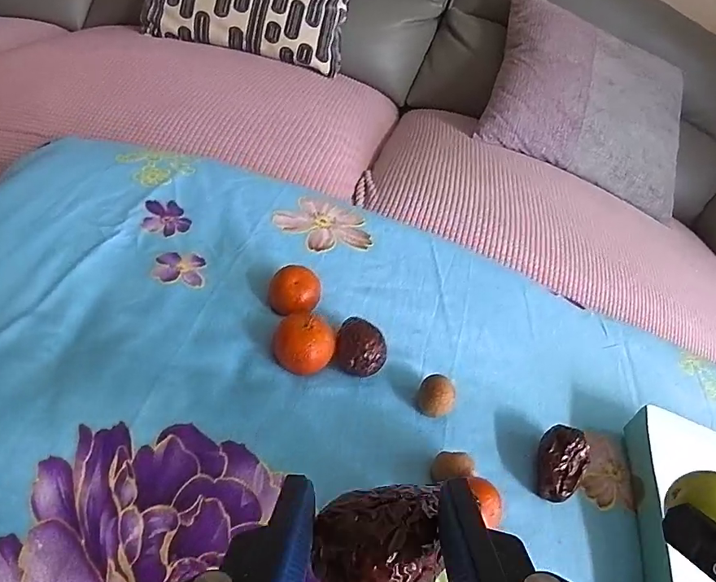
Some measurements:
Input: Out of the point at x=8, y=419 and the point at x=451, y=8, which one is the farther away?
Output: The point at x=451, y=8
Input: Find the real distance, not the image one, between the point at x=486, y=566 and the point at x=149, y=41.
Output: 919mm
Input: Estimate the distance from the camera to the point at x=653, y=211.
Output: 781mm
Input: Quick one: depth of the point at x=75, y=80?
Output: 571mm
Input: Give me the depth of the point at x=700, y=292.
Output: 608mm
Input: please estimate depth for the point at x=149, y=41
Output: 746mm
